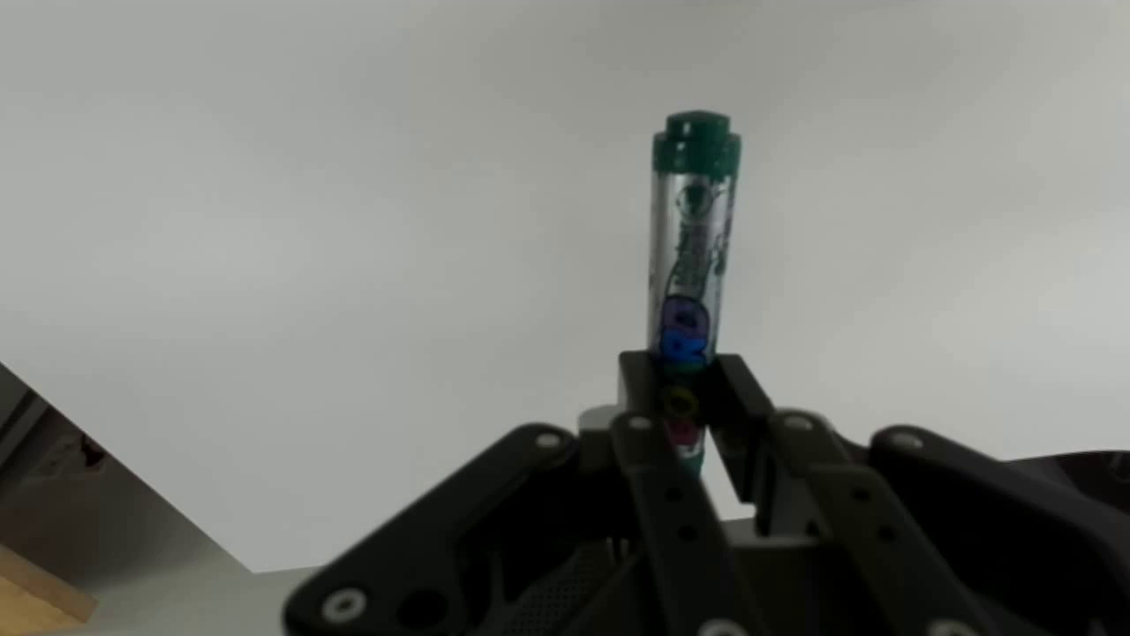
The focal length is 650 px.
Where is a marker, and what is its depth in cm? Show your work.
Position in the image: (696, 239)
Edge pixels: (649, 287), (722, 293)
Size in pixels = sqrt((722 - 649)**2 + (293 - 287)**2) = 73 px
True size ~ 1.7 cm
Depth = focal length * true size / size in pixels = 650 * 1.7 / 73 = 15.1 cm
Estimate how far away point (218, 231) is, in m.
0.346
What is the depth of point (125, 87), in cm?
29.7
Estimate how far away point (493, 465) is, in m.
0.112
